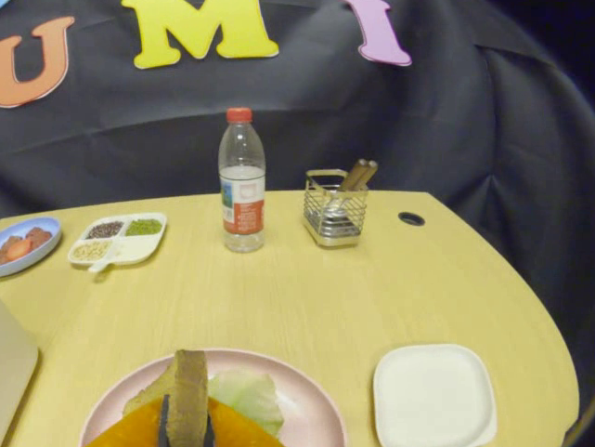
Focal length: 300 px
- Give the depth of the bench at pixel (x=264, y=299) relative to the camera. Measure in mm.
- about 349 millimetres
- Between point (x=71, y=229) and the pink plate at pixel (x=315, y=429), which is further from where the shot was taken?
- point (x=71, y=229)
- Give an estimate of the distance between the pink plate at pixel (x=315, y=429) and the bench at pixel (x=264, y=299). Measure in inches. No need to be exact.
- about 8 inches
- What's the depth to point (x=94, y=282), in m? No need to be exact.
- about 0.33 metres
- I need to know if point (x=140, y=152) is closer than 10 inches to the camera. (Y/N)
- N
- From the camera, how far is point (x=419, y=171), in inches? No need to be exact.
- about 35 inches
